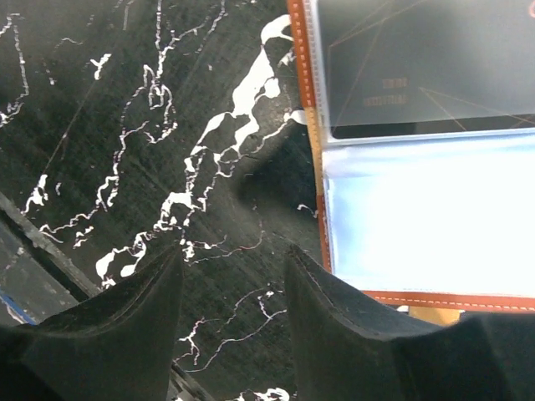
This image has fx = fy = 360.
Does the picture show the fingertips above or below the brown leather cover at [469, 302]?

In the picture, the fingertips are above the brown leather cover at [469, 302].

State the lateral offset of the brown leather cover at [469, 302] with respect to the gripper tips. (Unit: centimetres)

Close to 11.0 cm to the right.

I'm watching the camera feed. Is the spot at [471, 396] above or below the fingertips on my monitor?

The spot at [471, 396] appears below the fingertips in the photo.

